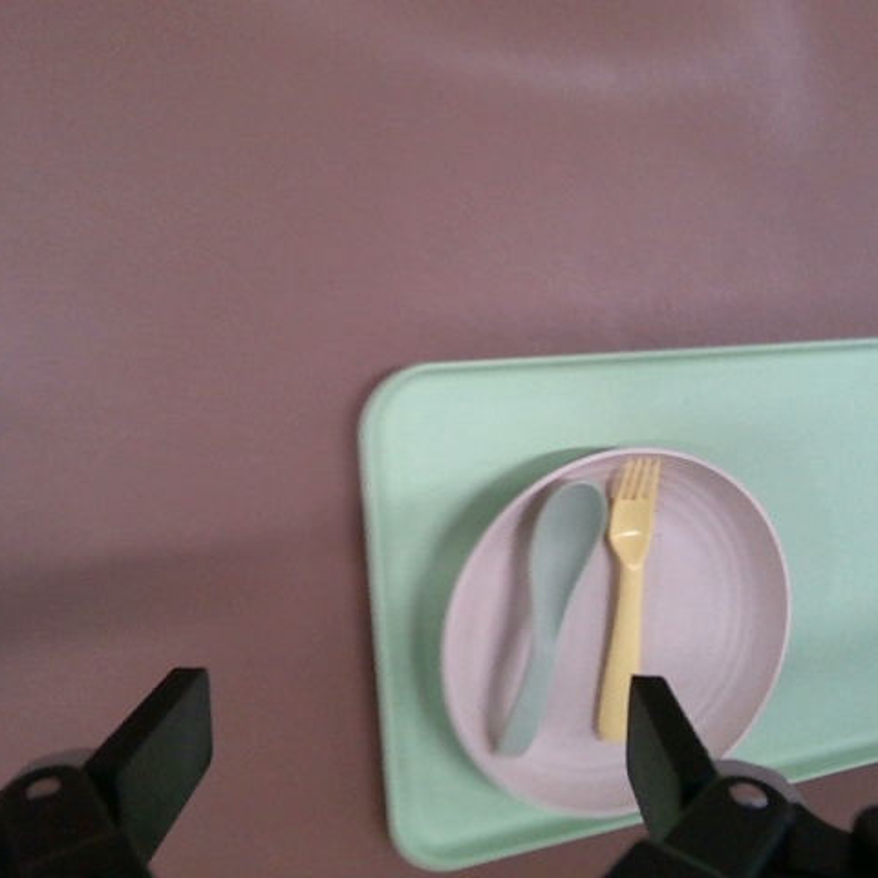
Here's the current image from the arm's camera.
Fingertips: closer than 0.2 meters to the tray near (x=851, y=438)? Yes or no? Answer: No.
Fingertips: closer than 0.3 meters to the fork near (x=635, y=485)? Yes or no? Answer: Yes.
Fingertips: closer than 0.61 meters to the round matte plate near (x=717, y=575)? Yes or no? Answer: Yes.
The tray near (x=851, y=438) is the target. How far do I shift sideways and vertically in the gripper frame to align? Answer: 0.234 meters to the right; 0.046 meters up.
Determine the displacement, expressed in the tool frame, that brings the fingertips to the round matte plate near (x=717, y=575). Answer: 0.147 meters to the right; 0.026 meters down; 0.217 meters forward.
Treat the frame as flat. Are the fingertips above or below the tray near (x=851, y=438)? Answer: Below.
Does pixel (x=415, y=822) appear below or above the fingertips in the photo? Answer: Below.
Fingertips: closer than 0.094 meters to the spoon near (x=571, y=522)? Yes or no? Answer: No.
